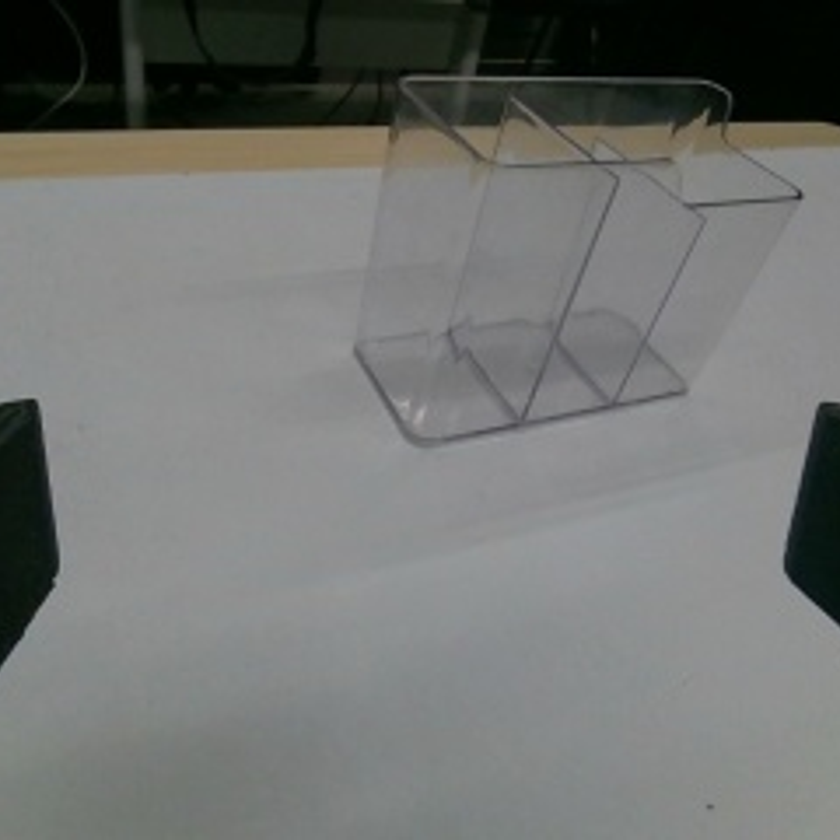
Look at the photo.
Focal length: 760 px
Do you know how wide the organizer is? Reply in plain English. The real width of the organizer is roughly 13.6 cm.
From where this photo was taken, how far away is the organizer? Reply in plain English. From the viewpoint of this photo, the organizer is 22.5 cm away.
